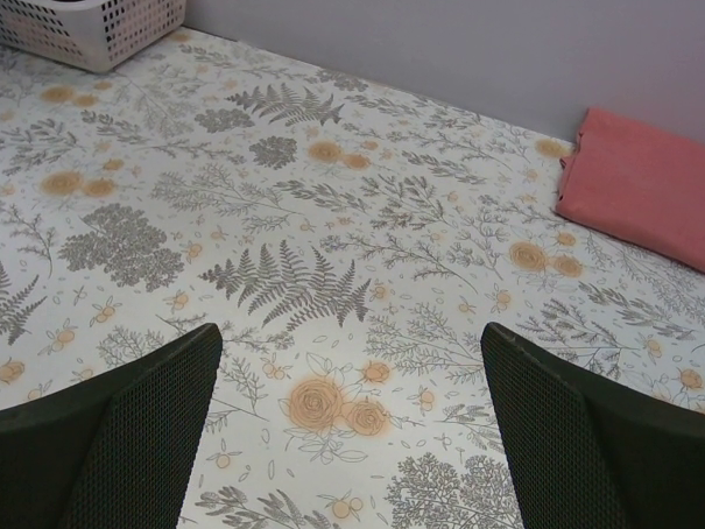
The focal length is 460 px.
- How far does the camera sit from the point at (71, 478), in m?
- approx. 0.071 m
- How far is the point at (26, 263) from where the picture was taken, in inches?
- approx. 16.3 in
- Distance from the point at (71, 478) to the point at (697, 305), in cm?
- approx. 53.2 cm
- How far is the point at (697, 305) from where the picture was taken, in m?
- approx. 0.441 m
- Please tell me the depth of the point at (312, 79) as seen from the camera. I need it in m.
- approx. 0.657 m
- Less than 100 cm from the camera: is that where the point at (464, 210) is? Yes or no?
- yes
